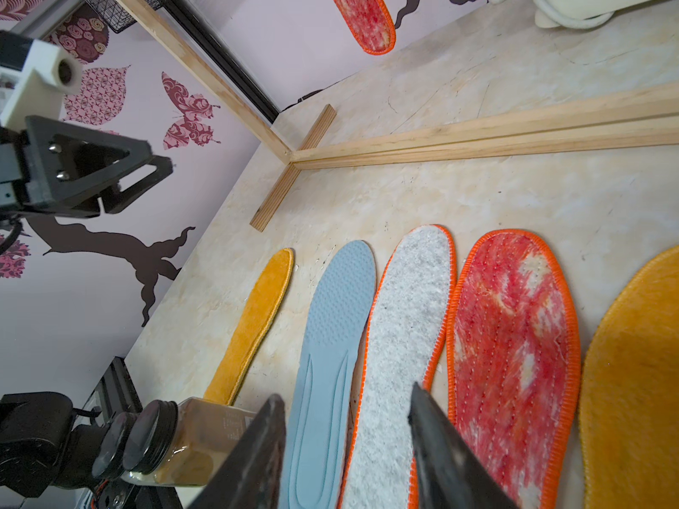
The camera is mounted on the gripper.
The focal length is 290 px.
Depth estimate for point (x=240, y=425), please.
Answer: around 0.259m
If you measured straight from point (x=514, y=64) to point (x=314, y=189) with a ruler, what would you get?
Answer: around 0.304m
What's the depth of point (x=244, y=150) in this frame?
Answer: around 0.850m
Please tell me the depth of point (x=267, y=174) as seen from the camera.
Answer: around 0.640m
Is it more than 0.09m from the camera to point (x=604, y=390)? Answer yes or no.
Answer: yes
What distance separates point (x=314, y=189) from the camera?
Answer: around 0.470m
distance camera point (x=380, y=254)
Answer: around 0.302m
